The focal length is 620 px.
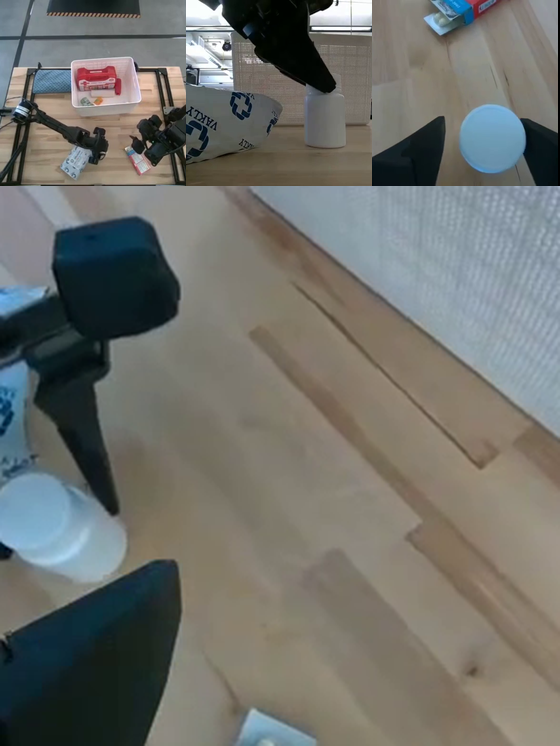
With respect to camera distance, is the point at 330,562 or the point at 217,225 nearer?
the point at 330,562

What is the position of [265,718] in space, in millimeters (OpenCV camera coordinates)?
(-7, 121, 296)

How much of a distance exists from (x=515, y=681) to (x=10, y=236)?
1.330 ft

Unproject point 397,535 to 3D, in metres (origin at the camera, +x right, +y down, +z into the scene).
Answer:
(0.062, 0.037, 0.325)

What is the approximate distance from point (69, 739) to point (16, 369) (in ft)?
0.993

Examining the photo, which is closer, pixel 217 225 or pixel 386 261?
pixel 386 261

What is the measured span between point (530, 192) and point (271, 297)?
19.6cm

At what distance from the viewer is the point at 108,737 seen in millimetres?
81

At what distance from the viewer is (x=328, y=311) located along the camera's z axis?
14.90 inches

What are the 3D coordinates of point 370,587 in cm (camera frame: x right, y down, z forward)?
(4.7, 6.3, 31.7)

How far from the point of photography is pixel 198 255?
0.404 meters

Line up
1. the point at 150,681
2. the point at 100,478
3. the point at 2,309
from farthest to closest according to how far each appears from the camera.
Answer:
1. the point at 2,309
2. the point at 100,478
3. the point at 150,681

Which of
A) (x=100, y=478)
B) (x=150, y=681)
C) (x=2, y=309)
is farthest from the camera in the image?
(x=2, y=309)

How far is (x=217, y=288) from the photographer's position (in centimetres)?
39.4

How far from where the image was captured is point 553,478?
1.066ft

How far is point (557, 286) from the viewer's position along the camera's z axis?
0.239 meters

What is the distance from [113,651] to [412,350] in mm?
311

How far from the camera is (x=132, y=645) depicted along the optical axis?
0.087 meters

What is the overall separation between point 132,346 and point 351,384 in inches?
5.25

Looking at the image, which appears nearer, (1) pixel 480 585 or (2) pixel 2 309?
(1) pixel 480 585

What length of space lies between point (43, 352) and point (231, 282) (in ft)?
0.594

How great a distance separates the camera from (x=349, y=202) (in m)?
0.322

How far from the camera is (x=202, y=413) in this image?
365mm
